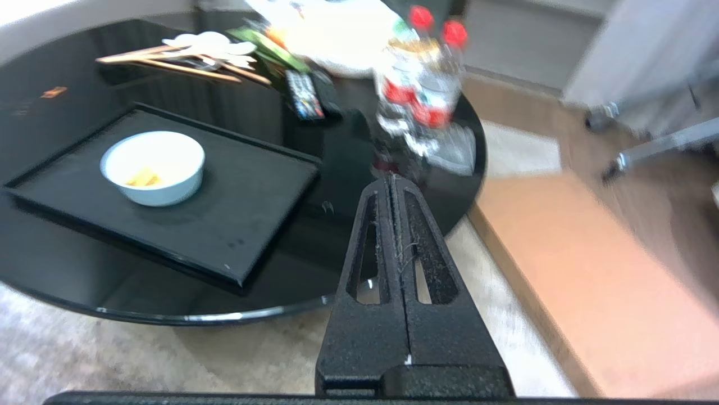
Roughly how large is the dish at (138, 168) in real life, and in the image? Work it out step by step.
Real size ≈ 13.0 cm
Edge pixels: (100, 168), (203, 168)
Apparent size = 203 - 100 = 103 px
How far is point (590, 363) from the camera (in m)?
0.879
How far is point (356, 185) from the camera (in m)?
0.578
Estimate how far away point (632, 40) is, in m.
1.597
